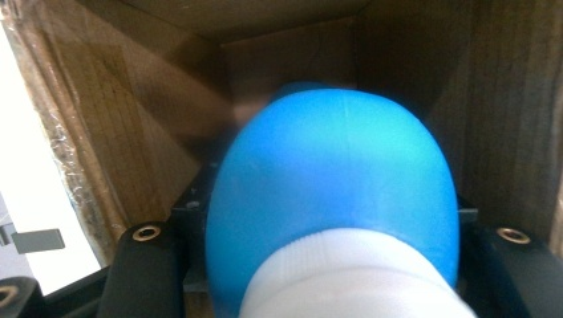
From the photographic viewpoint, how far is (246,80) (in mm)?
203

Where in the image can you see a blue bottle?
(332, 184)

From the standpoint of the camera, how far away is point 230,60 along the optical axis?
199 millimetres

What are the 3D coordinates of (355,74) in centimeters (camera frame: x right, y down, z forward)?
(5.1, -5.9, 20.0)

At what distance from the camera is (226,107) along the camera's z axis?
18.6 cm

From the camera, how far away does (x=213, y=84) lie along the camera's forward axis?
16.3 centimetres

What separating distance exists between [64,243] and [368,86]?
0.977 ft

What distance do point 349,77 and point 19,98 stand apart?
0.850ft

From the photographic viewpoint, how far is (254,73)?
0.202m

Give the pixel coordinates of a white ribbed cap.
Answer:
(352, 278)

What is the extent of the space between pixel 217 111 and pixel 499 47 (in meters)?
0.130

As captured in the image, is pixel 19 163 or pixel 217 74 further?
pixel 19 163

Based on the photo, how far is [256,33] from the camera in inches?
7.23

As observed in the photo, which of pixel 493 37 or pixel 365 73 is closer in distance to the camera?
pixel 493 37

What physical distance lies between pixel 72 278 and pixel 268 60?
278mm

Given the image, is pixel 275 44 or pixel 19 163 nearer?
pixel 275 44

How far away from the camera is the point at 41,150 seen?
24.1 cm

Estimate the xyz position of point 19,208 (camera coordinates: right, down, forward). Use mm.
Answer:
(-237, 44, 258)

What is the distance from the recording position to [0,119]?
236 mm
